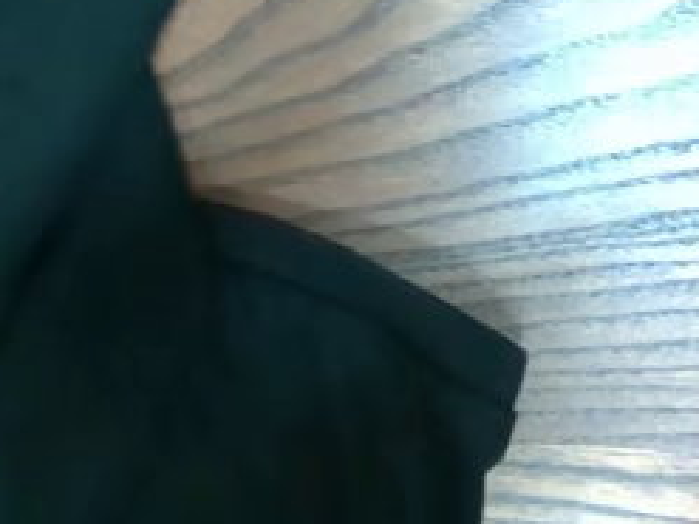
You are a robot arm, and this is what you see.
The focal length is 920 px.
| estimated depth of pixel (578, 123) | 23.7 cm |
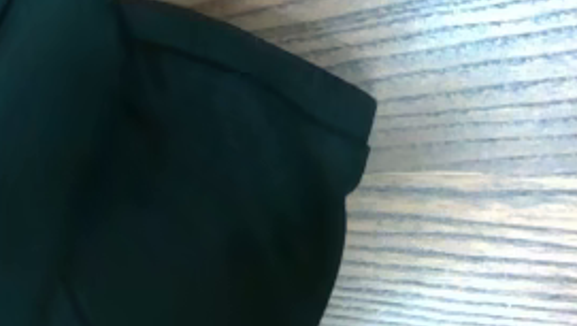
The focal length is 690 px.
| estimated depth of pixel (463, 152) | 23.8 cm |
